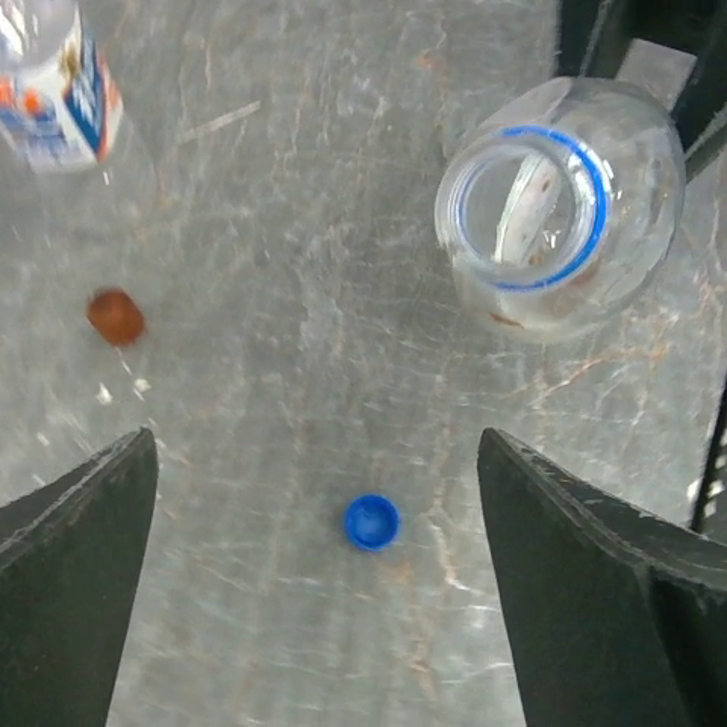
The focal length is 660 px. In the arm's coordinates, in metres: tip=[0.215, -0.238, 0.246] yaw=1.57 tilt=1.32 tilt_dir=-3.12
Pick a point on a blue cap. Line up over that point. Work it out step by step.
Blue cap: pixel (370, 511)
Spot straight below the gripper: (359, 578)
Error right in the image: about 0.007 m
Error up in the image: about 0.036 m
Image right, in the arm's axes = (cos(yaw), sin(yaw)) = (cos(1.57), sin(1.57)) = (0.001, 1.000)
Image up, in the arm's axes = (-sin(yaw), cos(yaw)) = (-1.000, 0.001)
Move = error right * image right + error up * image up = 0.007 * (0.001, 1.000) + 0.036 * (-1.000, 0.001) = (-0.036, 0.007) m
Target = tip + move = (0.215, -0.238) + (-0.036, 0.007) = (0.179, -0.231) m
Length of the move = sqrt((-0.036)^2 + 0.007^2) = 0.037 m
Already lined up (within 0.02 m)? 0.037 >= 0.02, so no
